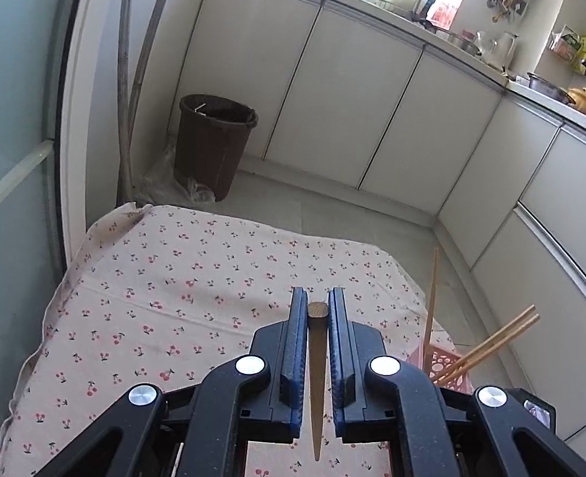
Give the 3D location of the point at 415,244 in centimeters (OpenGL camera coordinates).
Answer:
(50.1, -2.9, -135.7)

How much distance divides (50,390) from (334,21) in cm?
120.6

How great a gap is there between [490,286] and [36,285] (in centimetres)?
121.6

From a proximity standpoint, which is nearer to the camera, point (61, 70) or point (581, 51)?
point (61, 70)

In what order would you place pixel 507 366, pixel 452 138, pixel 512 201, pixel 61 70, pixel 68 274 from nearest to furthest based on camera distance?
pixel 61 70
pixel 68 274
pixel 507 366
pixel 512 201
pixel 452 138

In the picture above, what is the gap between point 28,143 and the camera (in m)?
0.267

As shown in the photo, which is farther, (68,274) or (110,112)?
(110,112)

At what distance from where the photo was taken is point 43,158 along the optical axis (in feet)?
1.006

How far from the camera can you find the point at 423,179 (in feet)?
4.444

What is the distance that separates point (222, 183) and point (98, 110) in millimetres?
552

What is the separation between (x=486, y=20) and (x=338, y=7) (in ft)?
3.371

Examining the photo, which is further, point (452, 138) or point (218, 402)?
point (452, 138)

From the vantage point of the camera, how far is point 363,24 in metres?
0.993

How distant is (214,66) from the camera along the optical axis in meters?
1.079

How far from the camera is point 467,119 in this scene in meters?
1.183

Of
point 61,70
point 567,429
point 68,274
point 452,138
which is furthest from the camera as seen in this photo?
point 452,138

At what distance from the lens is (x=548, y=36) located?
112.0 cm

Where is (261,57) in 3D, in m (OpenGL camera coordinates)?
(-0.117, 0.615, -1.067)

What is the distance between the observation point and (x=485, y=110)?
3.796 feet

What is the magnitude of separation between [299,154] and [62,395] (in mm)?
1158

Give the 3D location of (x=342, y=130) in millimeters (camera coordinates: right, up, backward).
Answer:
(183, 399, -1233)

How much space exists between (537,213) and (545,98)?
400mm

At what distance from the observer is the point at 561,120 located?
80.5 centimetres
